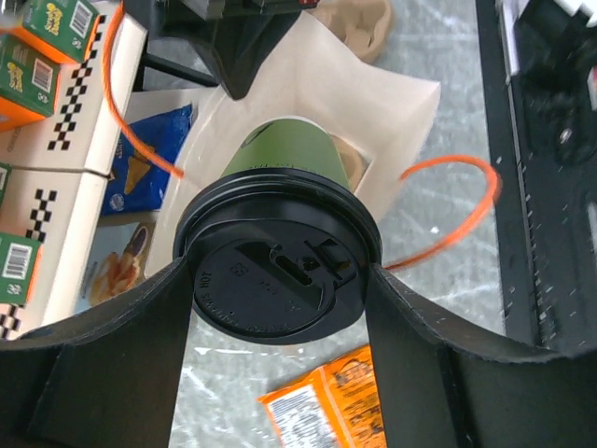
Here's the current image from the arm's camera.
Prompt: Please compute the straight-line distance between the point at (133, 29) and the point at (439, 400). Measure in centimeters. A rough figure will do.
Response: 51 cm.

Prompt: At what distance from the camera does the point at (439, 400) appear in centimeters? A rough figure will do.
Response: 7 cm.

Prompt: How do the point at (271, 180) and the point at (534, 146) compare, which is closer to the camera?
Response: The point at (271, 180).

Prompt: Is the point at (405, 353) nearer the camera than the point at (34, 316) is? Answer yes or no.
Response: Yes.

Prompt: The point at (229, 418) — depth in centimeters? A rough figure will do.
Response: 52 cm.

Prompt: I want to know how far the point at (133, 29) is from the camera. Measure in centimeters. A rough figure will do.
Response: 44 cm.

